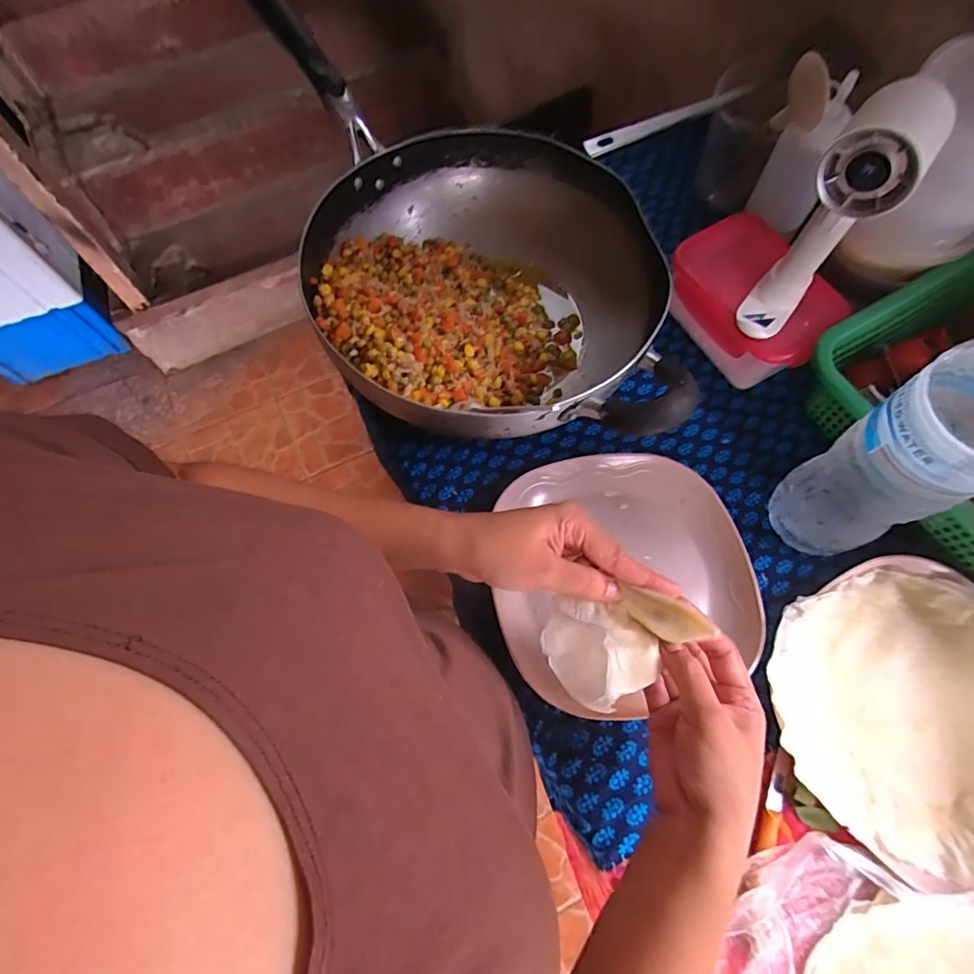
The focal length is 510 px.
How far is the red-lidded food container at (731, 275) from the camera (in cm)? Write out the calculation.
Endpoints: (683, 241), (807, 361)
Actual span ~ 16.9 cm
Span in pixels = sqrt((807 - 683)**2 + (361 - 241)**2) = 173 px
Distance from the camera = focal length * actual span / span in pixels = 510 * 16.9 / 173 = 49.8 cm
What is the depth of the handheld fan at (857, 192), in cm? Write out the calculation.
Endpoints: (938, 81), (741, 333)
Actual span ~ 24.1 cm
Span in pixels = sqrt((938 - 741)**2 + (333 - 81)**2) = 320 px
Distance from the camera = focal length * actual span / span in pixels = 510 * 24.1 / 320 = 38.4 cm
